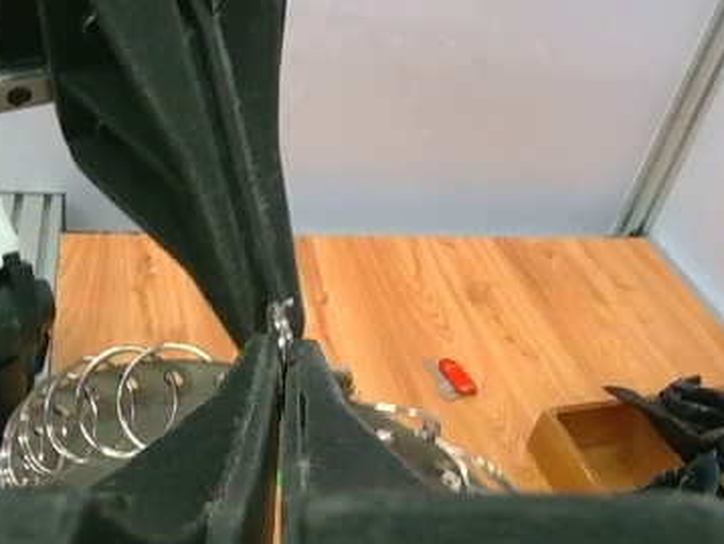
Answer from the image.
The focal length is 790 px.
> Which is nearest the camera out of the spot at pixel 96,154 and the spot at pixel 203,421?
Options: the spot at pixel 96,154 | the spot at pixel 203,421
the spot at pixel 203,421
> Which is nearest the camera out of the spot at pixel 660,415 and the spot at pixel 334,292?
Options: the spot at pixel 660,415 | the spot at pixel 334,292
the spot at pixel 660,415
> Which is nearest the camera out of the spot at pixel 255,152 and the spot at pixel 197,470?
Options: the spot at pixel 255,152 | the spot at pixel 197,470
the spot at pixel 197,470
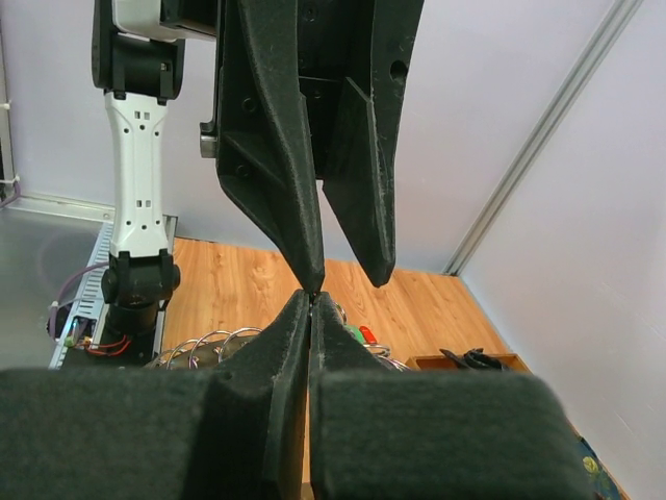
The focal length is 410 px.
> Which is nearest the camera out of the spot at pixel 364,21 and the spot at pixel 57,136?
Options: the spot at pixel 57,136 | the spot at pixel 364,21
the spot at pixel 364,21
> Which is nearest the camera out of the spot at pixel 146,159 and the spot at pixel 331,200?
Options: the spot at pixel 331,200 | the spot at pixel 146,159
the spot at pixel 331,200
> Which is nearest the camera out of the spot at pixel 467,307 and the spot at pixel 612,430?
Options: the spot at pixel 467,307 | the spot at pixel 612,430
the spot at pixel 612,430
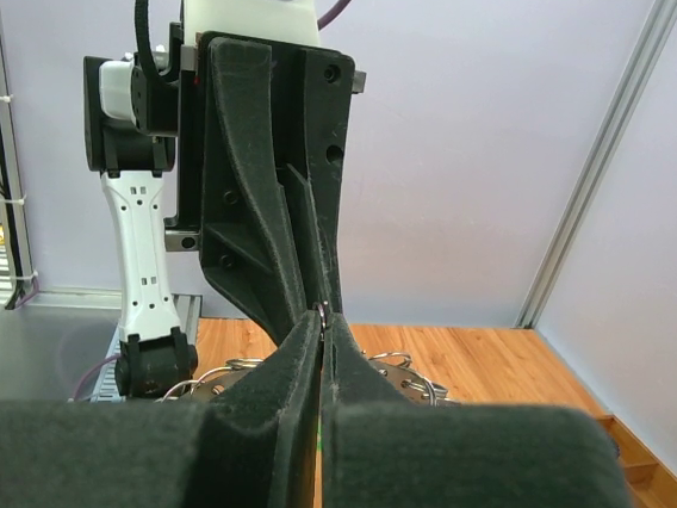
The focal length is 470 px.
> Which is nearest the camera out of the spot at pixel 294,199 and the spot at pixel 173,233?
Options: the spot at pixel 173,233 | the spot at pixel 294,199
the spot at pixel 294,199
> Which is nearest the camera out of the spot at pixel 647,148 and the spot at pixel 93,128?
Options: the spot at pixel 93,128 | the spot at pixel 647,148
the spot at pixel 93,128
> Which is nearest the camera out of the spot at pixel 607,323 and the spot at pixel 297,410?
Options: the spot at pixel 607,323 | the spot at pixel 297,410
the spot at pixel 297,410
